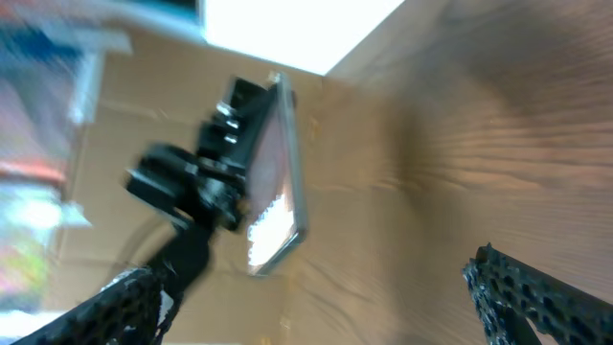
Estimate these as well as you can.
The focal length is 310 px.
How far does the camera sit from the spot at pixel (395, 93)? approximately 536 mm
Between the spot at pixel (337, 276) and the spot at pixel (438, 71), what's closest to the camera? the spot at pixel (438, 71)
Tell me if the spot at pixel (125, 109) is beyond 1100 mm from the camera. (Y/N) N
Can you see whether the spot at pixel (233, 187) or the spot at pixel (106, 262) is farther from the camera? the spot at pixel (106, 262)
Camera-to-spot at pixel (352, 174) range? approximately 634 mm
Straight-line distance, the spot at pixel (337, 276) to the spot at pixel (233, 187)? approximately 400 mm
